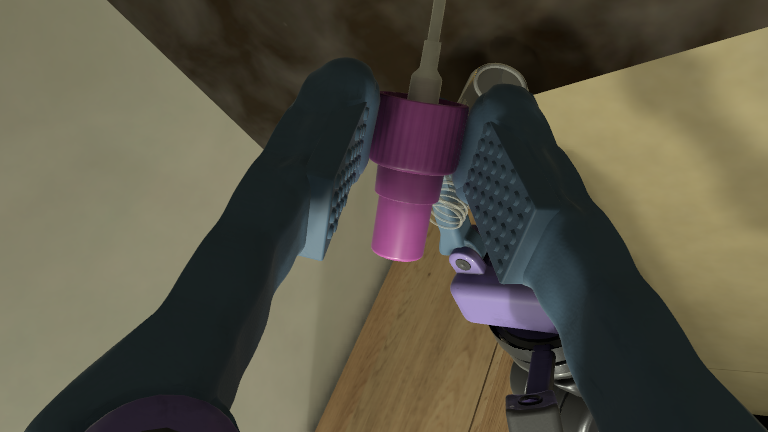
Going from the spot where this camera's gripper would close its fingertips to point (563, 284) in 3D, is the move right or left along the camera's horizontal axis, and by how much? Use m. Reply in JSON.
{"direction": "right", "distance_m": 0.024}

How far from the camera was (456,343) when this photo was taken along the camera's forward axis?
1.148 m

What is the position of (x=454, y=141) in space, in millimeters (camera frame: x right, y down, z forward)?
(16, -17, 125)

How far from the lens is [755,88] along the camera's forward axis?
1.032m

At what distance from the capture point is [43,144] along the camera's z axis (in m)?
0.937

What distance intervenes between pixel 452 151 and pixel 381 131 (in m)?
0.017

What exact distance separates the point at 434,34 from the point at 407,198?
0.037 metres

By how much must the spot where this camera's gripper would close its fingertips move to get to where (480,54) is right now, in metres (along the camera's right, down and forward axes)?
(0.039, -0.057, 0.135)

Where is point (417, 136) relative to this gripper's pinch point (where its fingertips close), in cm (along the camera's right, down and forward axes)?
(-0.1, 0.4, -1.2)

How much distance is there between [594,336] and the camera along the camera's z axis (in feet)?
0.292

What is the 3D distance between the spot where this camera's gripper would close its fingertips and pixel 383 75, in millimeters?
182

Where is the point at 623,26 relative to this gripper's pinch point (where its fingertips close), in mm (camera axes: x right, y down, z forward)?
(91, -57, 95)

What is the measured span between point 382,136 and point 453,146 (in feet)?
0.053

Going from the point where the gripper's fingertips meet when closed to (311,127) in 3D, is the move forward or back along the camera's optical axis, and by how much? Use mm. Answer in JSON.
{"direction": "back", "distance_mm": 27}

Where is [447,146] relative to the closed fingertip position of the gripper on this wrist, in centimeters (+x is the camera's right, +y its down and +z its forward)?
(0.6, 0.6, -0.9)

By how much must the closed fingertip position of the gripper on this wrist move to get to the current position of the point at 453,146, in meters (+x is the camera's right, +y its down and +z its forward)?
(0.008, 0.006, -0.008)

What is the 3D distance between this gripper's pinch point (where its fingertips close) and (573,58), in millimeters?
148

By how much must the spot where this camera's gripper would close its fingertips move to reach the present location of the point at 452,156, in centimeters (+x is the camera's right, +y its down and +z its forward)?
(0.8, 0.8, -0.7)

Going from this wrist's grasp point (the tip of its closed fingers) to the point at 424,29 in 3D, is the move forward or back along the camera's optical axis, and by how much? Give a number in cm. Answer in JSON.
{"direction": "forward", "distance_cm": 13.6}

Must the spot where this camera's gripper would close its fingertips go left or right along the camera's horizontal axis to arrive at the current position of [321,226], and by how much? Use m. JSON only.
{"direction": "left", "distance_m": 0.020}
